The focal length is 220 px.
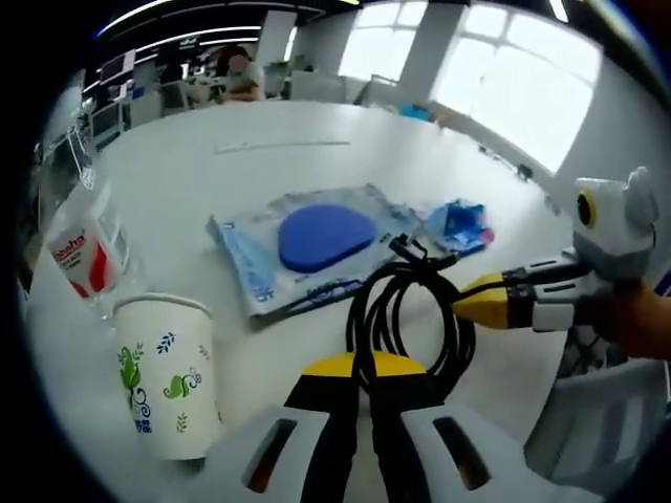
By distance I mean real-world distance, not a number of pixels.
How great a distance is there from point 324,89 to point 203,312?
1.68m

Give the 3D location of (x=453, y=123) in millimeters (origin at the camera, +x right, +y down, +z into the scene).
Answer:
(1113, -1574, 2059)

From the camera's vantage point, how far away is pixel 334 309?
0.574 ft

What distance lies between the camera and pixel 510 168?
1082mm

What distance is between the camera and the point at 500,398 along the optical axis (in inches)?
5.68

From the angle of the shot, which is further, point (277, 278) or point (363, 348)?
point (277, 278)

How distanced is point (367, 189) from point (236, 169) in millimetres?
203

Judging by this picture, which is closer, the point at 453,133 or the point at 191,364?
the point at 191,364

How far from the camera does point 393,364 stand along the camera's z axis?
9.1 cm

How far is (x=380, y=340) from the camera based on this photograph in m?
0.13

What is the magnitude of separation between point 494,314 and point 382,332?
0.08 metres

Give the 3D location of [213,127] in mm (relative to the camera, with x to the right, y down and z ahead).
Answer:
(-367, -336, 405)

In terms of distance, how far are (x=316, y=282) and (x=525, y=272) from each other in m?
0.18

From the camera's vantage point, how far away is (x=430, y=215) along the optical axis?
27.6 cm

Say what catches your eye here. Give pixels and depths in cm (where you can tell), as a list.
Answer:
- paper cup (163, 388)
- water bottle (79, 246)
- white table (210, 168): 27.3 cm
- blue tissue pack (453, 222): 28.9 cm
- coiled black cable (404, 314)

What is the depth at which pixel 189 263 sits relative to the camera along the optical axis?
0.16 m

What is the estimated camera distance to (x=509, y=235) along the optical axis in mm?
367

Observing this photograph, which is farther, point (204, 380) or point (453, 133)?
point (453, 133)
